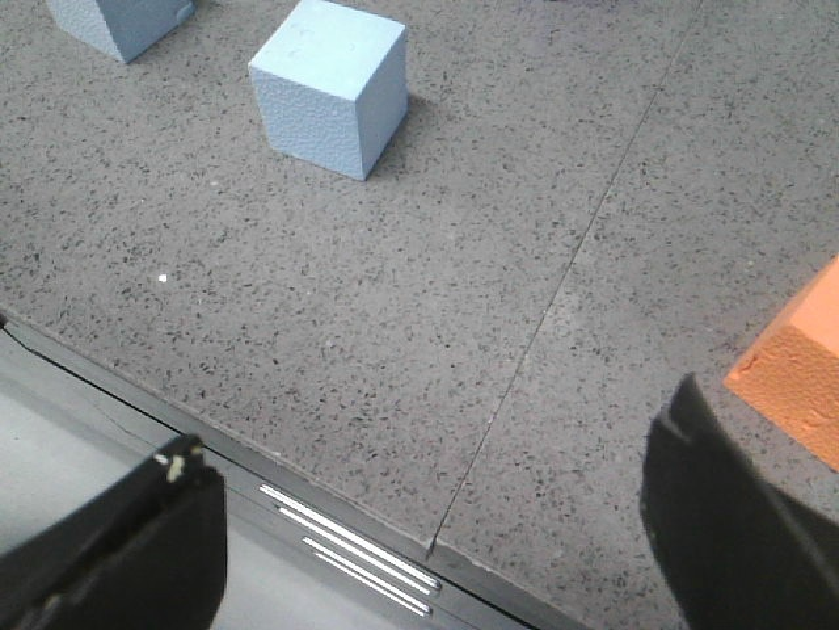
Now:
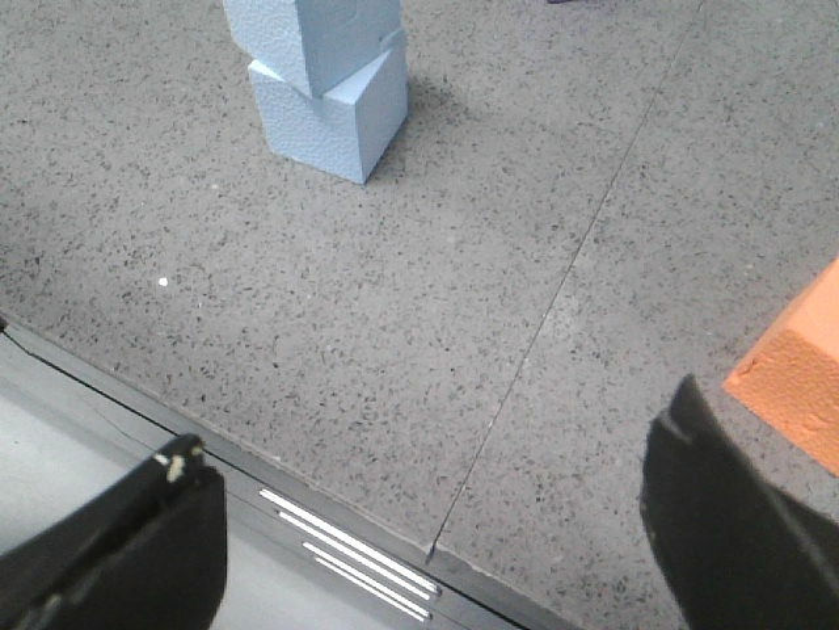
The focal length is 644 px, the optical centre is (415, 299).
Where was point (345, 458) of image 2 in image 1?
[345, 454]
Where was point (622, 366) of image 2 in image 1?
[622, 362]
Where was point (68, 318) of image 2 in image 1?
[68, 314]
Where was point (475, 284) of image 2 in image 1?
[475, 280]
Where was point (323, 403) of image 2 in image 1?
[323, 399]
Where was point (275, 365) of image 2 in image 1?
[275, 361]
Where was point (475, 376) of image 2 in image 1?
[475, 372]
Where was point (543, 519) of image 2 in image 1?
[543, 514]
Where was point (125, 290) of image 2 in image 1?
[124, 287]
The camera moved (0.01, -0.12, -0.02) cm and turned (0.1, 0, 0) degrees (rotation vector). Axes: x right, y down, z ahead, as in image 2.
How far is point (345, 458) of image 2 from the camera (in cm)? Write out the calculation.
In image 1: (345, 454)
Lens distortion: small
Without the rotation = (345, 454) rotated by (-0.1, 0, 0) degrees = (345, 455)
Disparity in y = 455 - 458 = -3 px, too small to triangulate
Depth ≈ 28.1 cm
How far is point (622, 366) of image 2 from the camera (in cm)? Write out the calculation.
In image 1: (622, 362)
Lens distortion: small
Without the rotation = (622, 362) rotated by (-0.1, 0, 0) degrees = (622, 363)
Disparity in y = 363 - 366 = -3 px, too small to triangulate
Depth ≈ 30.4 cm
